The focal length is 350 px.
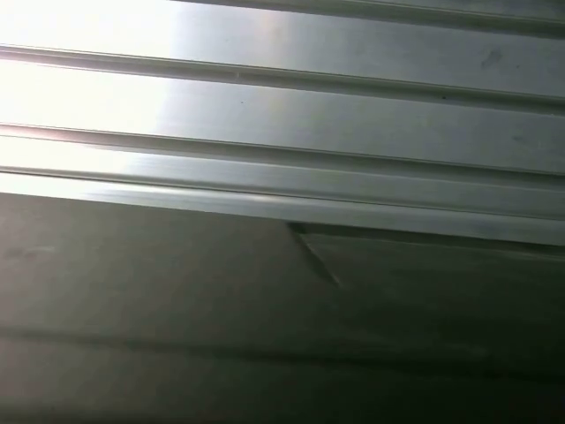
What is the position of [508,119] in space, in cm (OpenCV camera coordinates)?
(13.1, -5.6, 20.0)

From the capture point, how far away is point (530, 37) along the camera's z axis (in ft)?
0.620

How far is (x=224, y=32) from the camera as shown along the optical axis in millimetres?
186

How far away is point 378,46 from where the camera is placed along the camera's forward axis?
7.40 inches

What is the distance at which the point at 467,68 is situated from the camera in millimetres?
190

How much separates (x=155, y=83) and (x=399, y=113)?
0.139 metres

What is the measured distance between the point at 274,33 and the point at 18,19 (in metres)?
0.138

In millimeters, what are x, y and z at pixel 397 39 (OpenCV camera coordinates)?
(63, -96, 188)

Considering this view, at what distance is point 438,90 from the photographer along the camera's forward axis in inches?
7.74

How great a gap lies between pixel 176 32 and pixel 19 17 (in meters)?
0.084

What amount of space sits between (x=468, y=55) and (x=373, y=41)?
5.3cm

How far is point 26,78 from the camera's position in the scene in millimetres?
195

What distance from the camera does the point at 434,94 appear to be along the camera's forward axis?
0.197 meters

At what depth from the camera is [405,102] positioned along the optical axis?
197mm

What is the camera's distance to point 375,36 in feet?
0.614

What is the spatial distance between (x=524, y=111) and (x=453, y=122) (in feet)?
0.136

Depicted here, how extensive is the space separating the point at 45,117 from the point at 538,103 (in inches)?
11.10

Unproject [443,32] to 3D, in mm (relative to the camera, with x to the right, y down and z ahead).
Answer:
(88, -100, 188)
